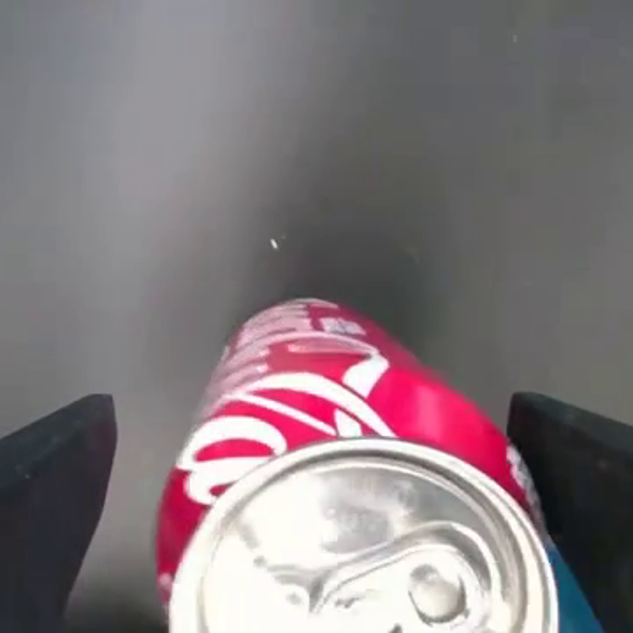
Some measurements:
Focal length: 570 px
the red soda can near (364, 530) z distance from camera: 8 cm.
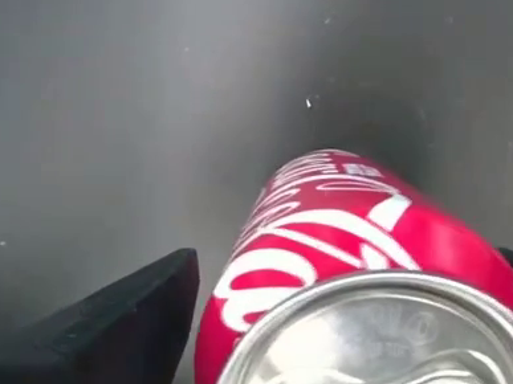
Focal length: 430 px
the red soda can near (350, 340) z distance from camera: 6 cm.
